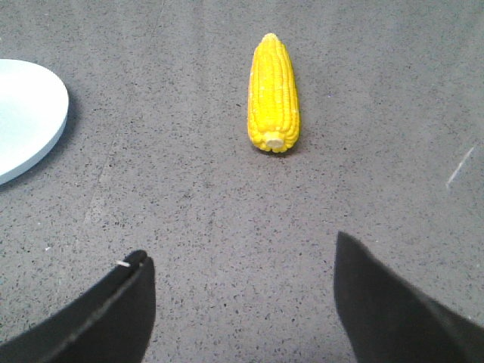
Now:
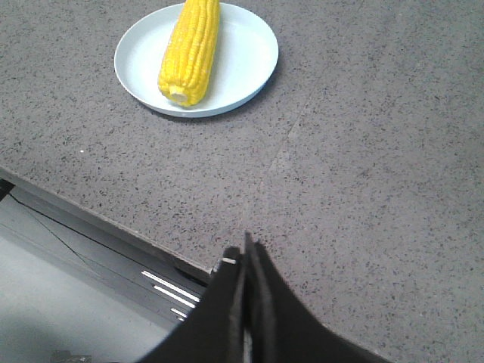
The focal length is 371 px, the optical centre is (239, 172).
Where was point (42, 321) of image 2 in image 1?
out of view
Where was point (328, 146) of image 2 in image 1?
[145, 178]
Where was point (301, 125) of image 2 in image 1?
[112, 165]
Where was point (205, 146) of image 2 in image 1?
[1, 220]
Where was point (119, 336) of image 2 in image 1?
out of view
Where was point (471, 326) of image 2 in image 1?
[313, 310]
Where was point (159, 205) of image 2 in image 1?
out of view
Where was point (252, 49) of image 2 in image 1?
[43, 100]
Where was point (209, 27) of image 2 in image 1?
out of view
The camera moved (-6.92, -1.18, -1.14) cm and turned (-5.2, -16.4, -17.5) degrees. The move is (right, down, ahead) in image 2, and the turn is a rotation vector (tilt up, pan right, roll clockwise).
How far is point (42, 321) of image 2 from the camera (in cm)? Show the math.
Match in image 1: out of view, so can't triangulate
Estimated depth ≈ 103.4 cm
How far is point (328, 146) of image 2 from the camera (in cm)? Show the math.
Match in image 1: (145, 178)
Lens distortion: small
Without the rotation = (145, 178) rotated by (5.2, 16.4, 17.5) degrees = (259, 133)
Disparity in x = 259 - 328 = -69 px
Pixels from centre = 259 - 239 = 20 px
Depth = (focal length × move right - pixels from centre × move ahead) / disparity = (371 × (-6.92) - 20 × (-1.14)) / (-69) = (-2567.32 - (-22.8)) / (-69) = -2544.52 / (-69) = 36.9 cm
